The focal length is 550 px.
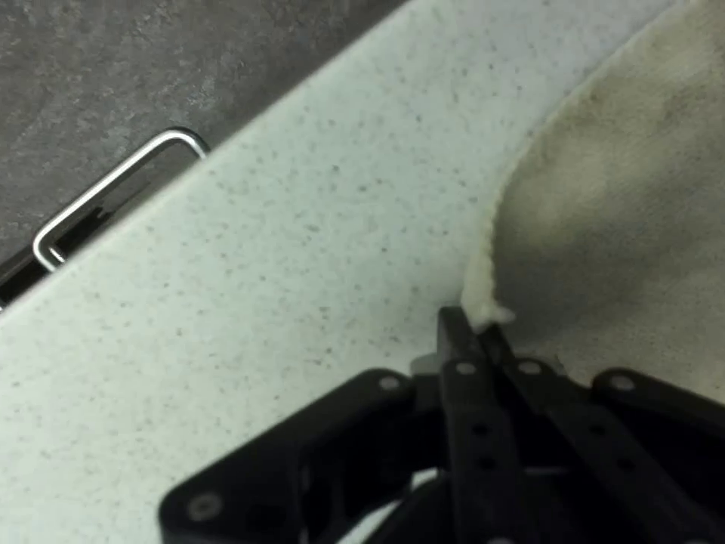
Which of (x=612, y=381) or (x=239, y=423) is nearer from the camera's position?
(x=612, y=381)

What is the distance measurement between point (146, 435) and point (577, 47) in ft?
0.612

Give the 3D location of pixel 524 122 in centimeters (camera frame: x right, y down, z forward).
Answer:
(4.6, -4.3, 15.8)

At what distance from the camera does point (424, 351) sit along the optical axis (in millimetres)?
189

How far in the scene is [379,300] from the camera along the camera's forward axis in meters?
0.180

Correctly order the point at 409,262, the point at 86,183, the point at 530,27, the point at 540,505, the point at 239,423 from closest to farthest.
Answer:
the point at 540,505
the point at 530,27
the point at 409,262
the point at 239,423
the point at 86,183

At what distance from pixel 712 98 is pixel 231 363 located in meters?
0.166

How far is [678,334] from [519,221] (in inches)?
2.79

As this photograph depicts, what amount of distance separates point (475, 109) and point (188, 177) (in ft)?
0.276

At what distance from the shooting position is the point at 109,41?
942mm

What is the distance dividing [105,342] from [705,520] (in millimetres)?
168

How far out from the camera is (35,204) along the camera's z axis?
106.5 cm

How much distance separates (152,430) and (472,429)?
0.457 ft

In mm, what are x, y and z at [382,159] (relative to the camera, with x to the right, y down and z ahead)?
(6, -33, 160)

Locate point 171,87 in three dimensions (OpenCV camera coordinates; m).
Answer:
(-0.337, -0.327, 0.979)

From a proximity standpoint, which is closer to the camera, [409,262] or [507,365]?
[507,365]

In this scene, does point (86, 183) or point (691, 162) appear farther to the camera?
point (86, 183)

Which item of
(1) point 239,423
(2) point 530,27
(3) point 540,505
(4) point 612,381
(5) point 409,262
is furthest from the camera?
(1) point 239,423

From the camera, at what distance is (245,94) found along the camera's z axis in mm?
990

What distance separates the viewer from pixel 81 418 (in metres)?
0.193

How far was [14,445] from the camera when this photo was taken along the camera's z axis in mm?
196

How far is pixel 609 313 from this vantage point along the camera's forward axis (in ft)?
0.592

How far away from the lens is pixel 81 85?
3.182 feet
